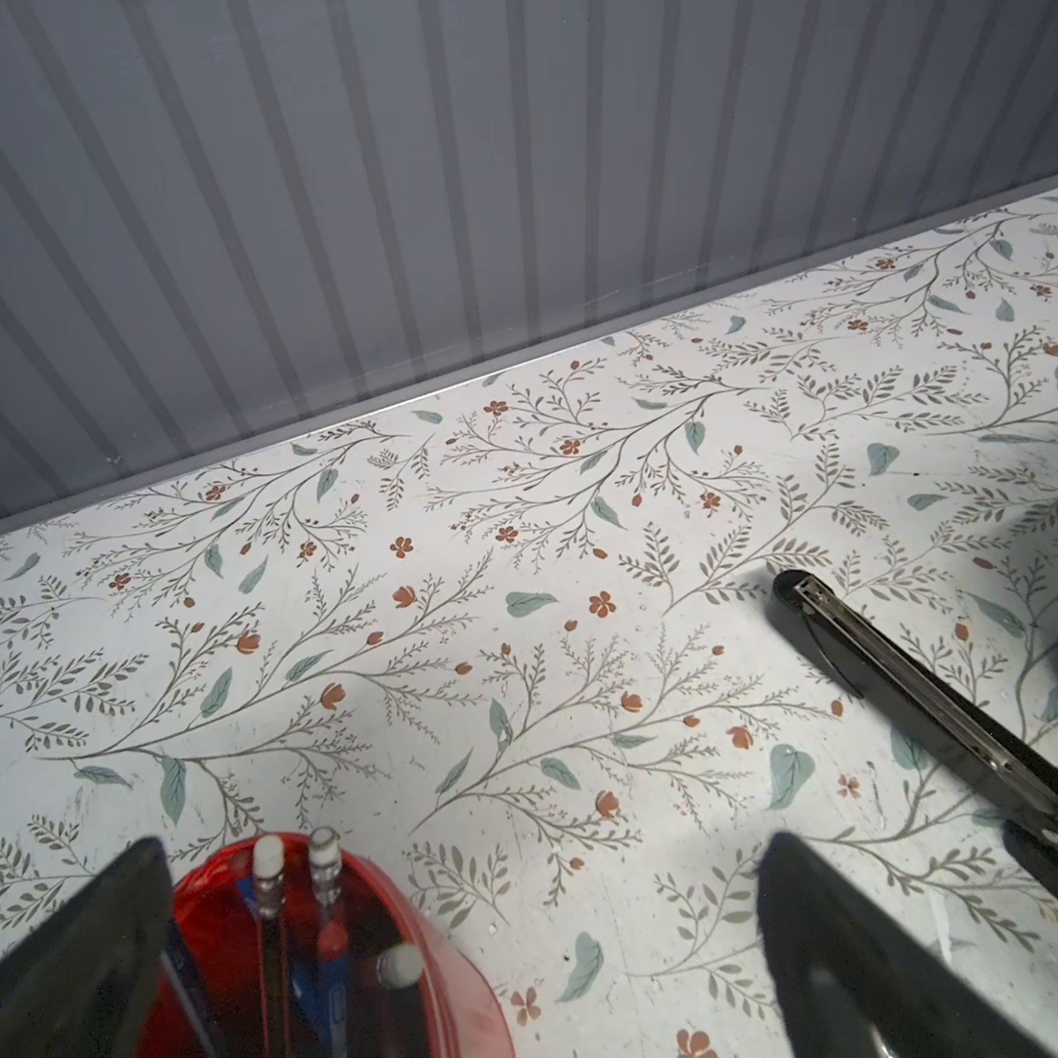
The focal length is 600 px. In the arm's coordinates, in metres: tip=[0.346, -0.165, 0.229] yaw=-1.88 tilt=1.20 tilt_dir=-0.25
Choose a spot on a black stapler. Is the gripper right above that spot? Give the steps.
Black stapler: at (942, 715)
Going straight down, the gripper lands at: (541, 1014)
Offset right in the picture ≈ 0.197 m
Offset up in the picture ≈ 0.096 m
Picture right, in the arm's axes = (cos(yaw), sin(yaw)) = (cos(-1.88), sin(-1.88)) = (-0.304, -0.953)
Picture up, in the arm's axes = (-sin(yaw), cos(yaw)) = (0.953, -0.304)
Move = offset right × picture right + offset up × picture up = 0.197 × (-0.304, -0.953) + 0.096 × (0.953, -0.304) = (0.032, -0.217) m
Goal = tip + move = (0.346, -0.165) + (0.032, -0.217) = (0.378, -0.382) m
Distance to move = √(0.032² + (-0.217)²) = 0.219 m
Lined up (within 0.02 m)? 0.219 ≥ 0.02, so no
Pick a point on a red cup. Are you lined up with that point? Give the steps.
Red cup: at (347, 962)
Going straight down, the gripper lands at: (541, 1014)
Offset right in the picture ≈ -0.037 m
Offset up in the picture ≈ -0.001 m
Picture right, in the arm's axes = (cos(yaw), sin(yaw)) = (cos(-1.88), sin(-1.88)) = (-0.304, -0.953)
Picture up, in the arm's axes = (-sin(yaw), cos(yaw)) = (0.953, -0.304)
Move = offset right × picture right + offset up × picture up = -0.037 × (-0.304, -0.953) + (-0.001) × (0.953, -0.304) = (0.010, 0.036) m
Goal = tip + move = (0.346, -0.165) + (0.010, 0.036) = (0.356, -0.129) m
Distance to move = √(0.010² + 0.036²) = 0.037 m
Lined up (within 0.02 m)? 0.037 ≥ 0.02, so no
